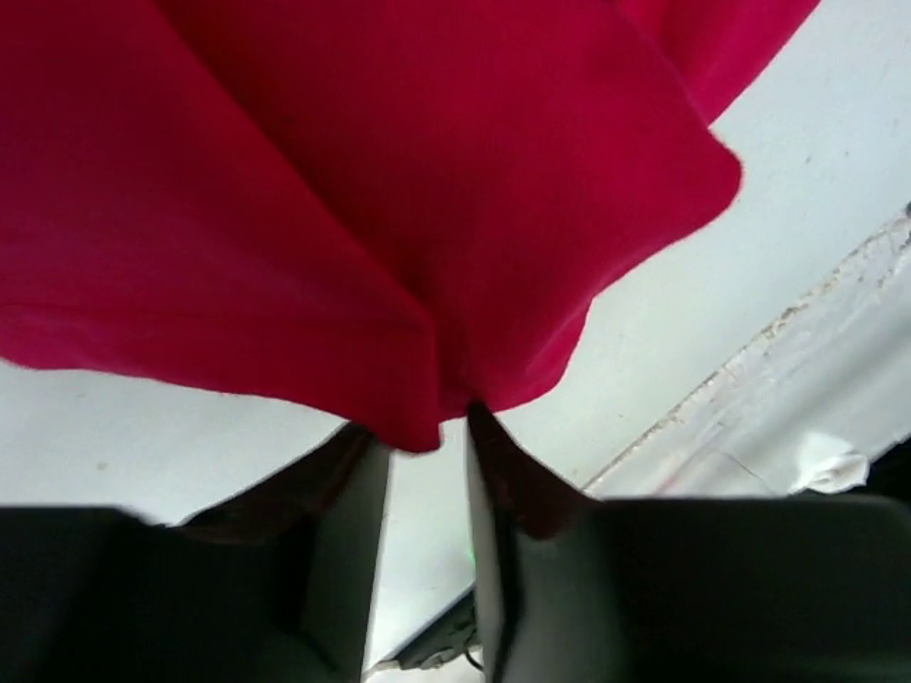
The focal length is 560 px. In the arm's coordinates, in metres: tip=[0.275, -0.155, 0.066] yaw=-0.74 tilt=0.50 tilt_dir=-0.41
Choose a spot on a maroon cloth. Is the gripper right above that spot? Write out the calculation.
Maroon cloth: at (362, 209)
Spot straight below the gripper: (368, 320)
Gap right in the picture: about -0.009 m
Gap up in the picture: about 0.059 m
Picture right, in the arm's axes = (cos(yaw), sin(yaw)) = (cos(-0.74), sin(-0.74)) = (0.738, -0.674)
Picture up, in the arm's axes = (-sin(yaw), cos(yaw)) = (0.674, 0.738)
Move = gap right * picture right + gap up * picture up = -0.009 * (0.738, -0.674) + 0.059 * (0.674, 0.738) = (0.033, 0.050) m
Goal = tip + move = (0.275, -0.155) + (0.033, 0.050) = (0.308, -0.105) m
Length of the move = sqrt(0.033^2 + 0.050^2) = 0.060 m
Lined up (within 0.02 m)? 0.060 >= 0.02, so no
